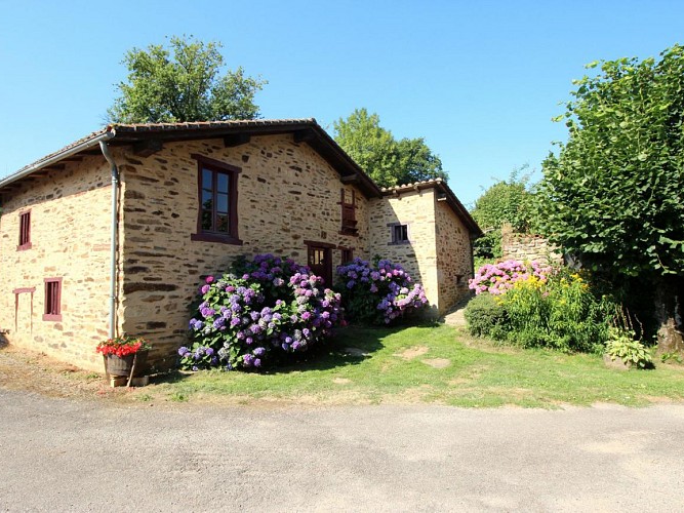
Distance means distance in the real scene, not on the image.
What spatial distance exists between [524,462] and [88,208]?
861cm

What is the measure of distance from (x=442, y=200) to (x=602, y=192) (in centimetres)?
633

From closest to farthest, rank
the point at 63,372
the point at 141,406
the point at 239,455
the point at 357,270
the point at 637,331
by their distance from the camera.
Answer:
the point at 239,455, the point at 141,406, the point at 63,372, the point at 637,331, the point at 357,270

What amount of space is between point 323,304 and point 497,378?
3.73 m

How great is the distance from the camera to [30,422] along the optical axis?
486 cm

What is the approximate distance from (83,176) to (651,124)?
11615mm

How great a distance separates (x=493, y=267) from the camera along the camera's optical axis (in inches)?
476

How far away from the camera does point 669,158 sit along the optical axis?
7602 mm

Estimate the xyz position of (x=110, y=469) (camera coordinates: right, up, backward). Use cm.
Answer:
(-219, -201, -357)

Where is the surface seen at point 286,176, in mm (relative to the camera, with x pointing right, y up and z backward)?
(-1633, 2327, -11266)

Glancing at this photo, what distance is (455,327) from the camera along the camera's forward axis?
469 inches

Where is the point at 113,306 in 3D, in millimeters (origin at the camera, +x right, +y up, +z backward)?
(-4232, -919, -6992)

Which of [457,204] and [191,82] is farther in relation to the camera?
[191,82]

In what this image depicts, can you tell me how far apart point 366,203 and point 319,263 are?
395 centimetres

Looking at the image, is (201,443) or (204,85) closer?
(201,443)

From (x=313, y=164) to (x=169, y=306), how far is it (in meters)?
6.70

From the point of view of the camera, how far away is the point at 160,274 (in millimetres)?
7674

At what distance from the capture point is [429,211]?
45.2 feet

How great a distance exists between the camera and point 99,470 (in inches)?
140

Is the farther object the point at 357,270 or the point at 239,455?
the point at 357,270

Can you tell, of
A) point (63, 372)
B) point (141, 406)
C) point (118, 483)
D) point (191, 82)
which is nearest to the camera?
point (118, 483)

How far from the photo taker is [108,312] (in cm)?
711

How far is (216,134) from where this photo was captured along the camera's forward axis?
8540mm
